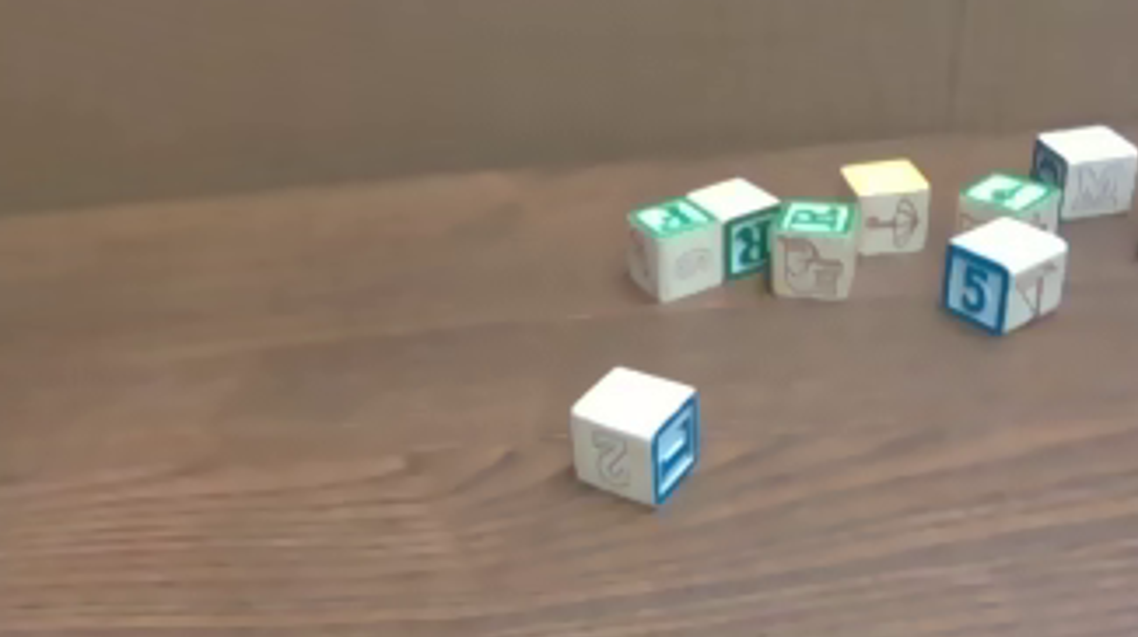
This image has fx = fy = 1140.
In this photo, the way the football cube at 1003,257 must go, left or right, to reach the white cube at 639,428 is left.
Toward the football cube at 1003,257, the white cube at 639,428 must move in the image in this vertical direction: up.
